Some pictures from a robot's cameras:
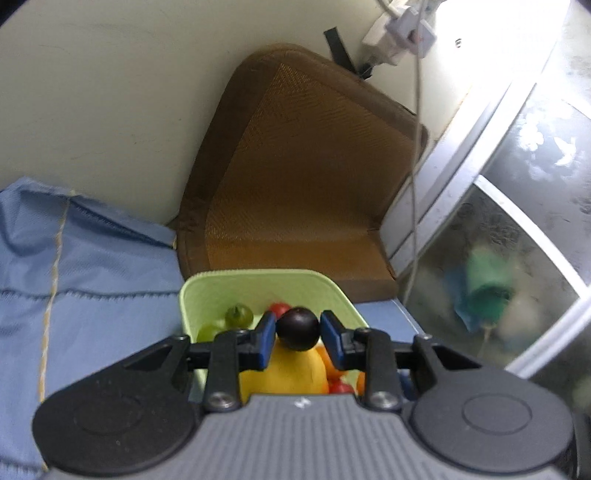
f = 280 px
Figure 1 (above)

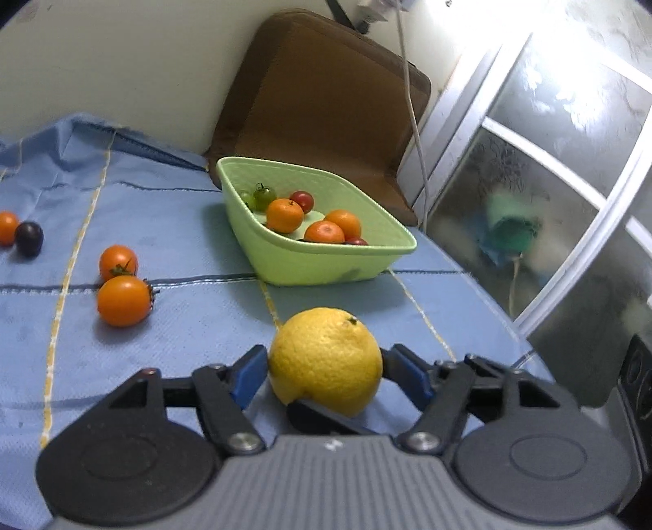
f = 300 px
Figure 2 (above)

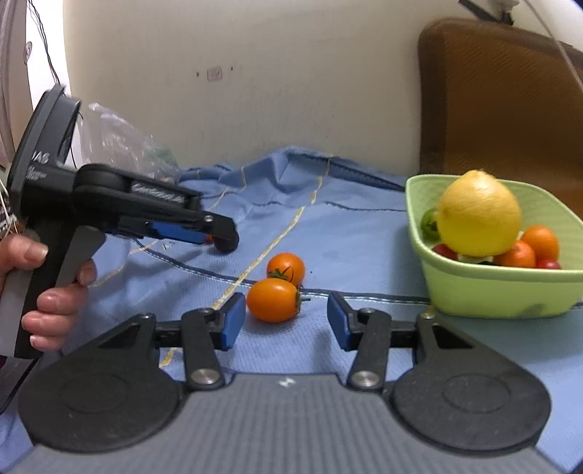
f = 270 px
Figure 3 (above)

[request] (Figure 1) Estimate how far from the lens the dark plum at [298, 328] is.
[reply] 136 mm
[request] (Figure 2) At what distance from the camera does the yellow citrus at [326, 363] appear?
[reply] 130 mm
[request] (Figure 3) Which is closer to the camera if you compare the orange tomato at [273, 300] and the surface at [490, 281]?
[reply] the surface at [490, 281]
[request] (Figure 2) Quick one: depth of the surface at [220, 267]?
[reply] 236 mm
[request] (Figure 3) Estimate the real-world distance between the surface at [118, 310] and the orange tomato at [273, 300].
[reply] 154 mm
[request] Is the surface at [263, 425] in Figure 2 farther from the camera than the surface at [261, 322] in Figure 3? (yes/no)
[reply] no
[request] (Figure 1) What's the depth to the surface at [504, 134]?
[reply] 390 mm
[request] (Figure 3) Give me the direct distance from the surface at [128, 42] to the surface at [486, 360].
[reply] 749 mm
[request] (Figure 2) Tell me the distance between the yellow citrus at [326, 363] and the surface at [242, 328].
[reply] 90 mm
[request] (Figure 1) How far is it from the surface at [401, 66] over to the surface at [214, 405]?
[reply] 437 mm
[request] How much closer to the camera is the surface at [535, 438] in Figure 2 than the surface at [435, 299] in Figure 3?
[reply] 109 mm
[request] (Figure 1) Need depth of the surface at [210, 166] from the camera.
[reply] 299 mm
